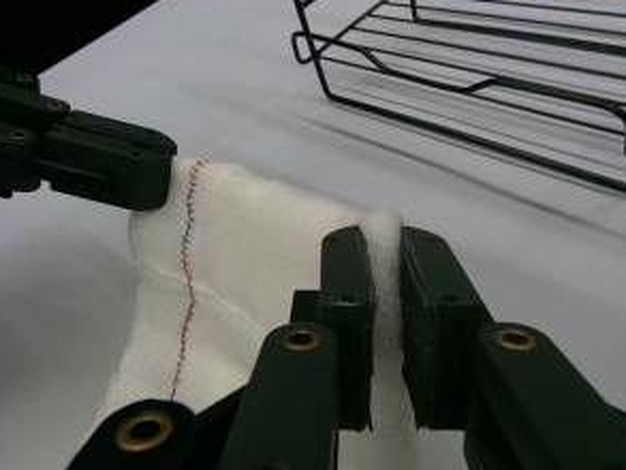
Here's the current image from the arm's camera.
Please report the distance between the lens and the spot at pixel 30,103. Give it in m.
around 0.174m
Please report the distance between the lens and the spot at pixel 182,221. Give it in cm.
around 17.0cm
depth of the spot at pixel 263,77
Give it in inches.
around 14.5in
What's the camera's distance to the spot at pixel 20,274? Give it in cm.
around 29.3cm
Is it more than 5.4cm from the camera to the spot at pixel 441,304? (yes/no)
yes
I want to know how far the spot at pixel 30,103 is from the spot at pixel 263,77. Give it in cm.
around 21.7cm
